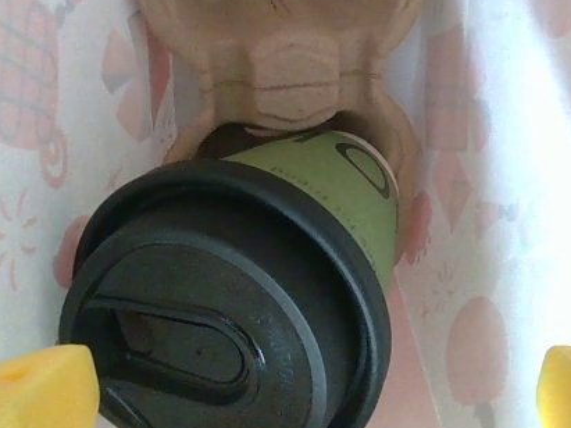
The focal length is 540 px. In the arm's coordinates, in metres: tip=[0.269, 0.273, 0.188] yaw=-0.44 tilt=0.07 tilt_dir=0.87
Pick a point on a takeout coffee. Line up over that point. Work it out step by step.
Takeout coffee: at (229, 327)
Where the gripper would land: (314, 258)
Gap right in the image ≈ -0.019 m
Gap up in the image ≈ -0.010 m
Image right, in the arm's axes = (cos(yaw), sin(yaw)) = (cos(-0.44), sin(-0.44)) = (0.905, -0.426)
Image up, in the arm's axes = (-sin(yaw), cos(yaw)) = (0.426, 0.905)
Move = gap right × image right + gap up × image up = -0.019 × (0.905, -0.426) + (-0.010) × (0.426, 0.905) = (-0.021, -0.001) m
Goal = tip + move = (0.269, 0.273) + (-0.021, -0.001) = (0.248, 0.272) m
Length of the move = √((-0.021)² + (-0.001)²) = 0.021 m
Lined up to begin with (within 0.02 m)? 0.021 ≥ 0.02, so no
